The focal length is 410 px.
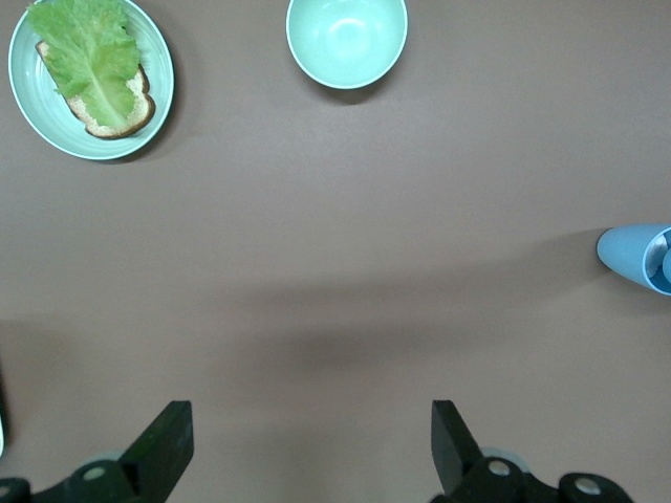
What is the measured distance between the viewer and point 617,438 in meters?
0.575

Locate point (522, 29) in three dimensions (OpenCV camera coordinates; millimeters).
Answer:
(223, -275, 489)

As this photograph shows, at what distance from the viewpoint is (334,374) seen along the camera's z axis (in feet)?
1.862

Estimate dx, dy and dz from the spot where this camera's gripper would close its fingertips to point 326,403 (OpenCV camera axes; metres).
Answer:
(-0.007, 0.148, 0.411)

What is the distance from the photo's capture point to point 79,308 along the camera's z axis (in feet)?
1.838

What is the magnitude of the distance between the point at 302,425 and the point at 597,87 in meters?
0.592

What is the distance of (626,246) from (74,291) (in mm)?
708

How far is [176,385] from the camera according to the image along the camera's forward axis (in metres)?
0.576

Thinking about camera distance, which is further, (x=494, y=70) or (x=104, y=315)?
(x=104, y=315)

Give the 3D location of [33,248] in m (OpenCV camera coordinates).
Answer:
(-0.416, -0.010, 0.548)

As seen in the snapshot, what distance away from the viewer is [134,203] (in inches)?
21.04

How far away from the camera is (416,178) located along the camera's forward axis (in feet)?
1.710

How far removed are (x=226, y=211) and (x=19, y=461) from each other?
496 millimetres

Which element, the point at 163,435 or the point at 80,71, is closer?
the point at 163,435

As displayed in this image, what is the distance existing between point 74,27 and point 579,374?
2.569 ft

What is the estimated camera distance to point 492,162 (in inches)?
20.31

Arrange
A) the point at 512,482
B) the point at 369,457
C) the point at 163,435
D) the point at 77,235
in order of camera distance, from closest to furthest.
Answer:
the point at 512,482 < the point at 163,435 < the point at 77,235 < the point at 369,457

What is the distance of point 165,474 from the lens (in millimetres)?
128

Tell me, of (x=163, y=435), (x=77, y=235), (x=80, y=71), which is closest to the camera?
(x=163, y=435)

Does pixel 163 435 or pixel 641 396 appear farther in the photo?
pixel 641 396

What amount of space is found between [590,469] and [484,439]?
16.2cm

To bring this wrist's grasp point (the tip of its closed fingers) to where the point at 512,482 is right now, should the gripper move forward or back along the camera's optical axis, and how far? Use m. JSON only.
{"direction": "back", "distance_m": 0.066}

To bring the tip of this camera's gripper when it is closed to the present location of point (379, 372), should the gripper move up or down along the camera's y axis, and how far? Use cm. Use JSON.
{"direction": "down", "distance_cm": 10.0}

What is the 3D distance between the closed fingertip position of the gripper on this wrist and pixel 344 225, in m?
0.383

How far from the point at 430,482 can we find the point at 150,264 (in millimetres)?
507

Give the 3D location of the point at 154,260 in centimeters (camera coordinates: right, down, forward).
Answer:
(-24.9, 0.6, 54.6)

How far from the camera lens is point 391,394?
0.570 meters
